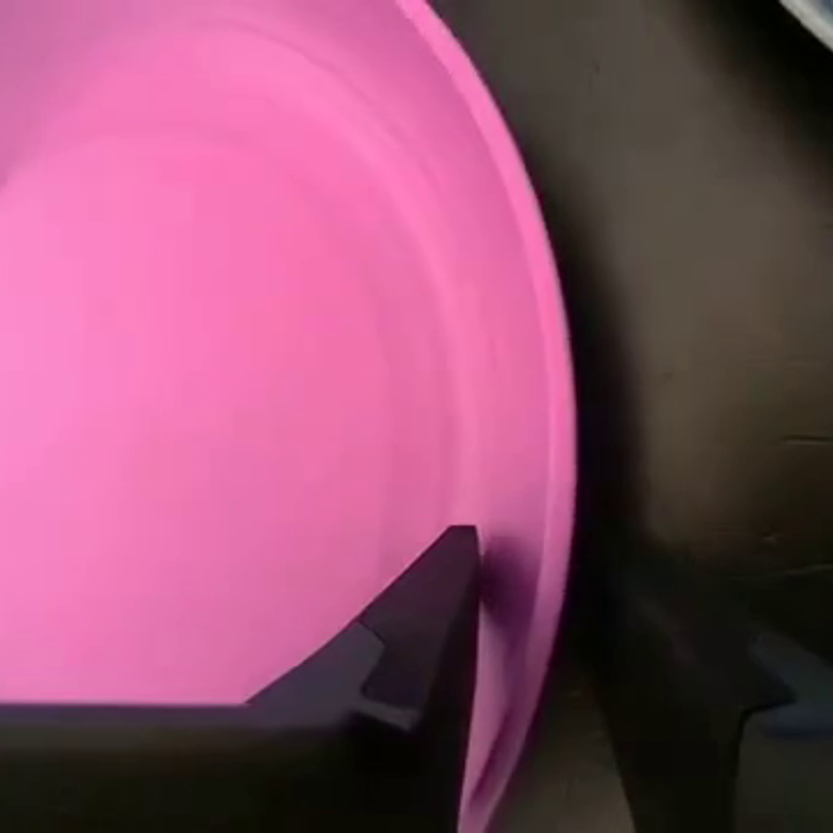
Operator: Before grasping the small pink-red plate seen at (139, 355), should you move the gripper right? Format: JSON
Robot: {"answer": false}
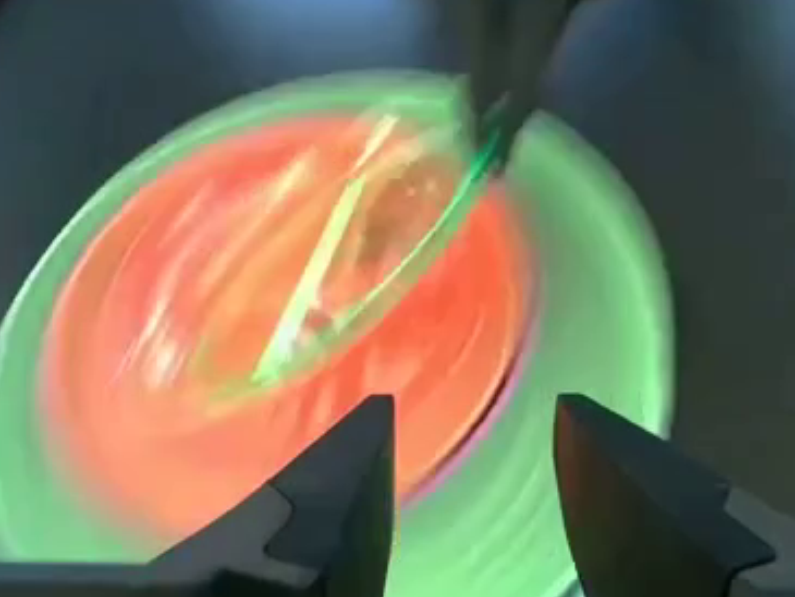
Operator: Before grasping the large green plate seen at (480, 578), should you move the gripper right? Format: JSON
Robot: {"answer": true}
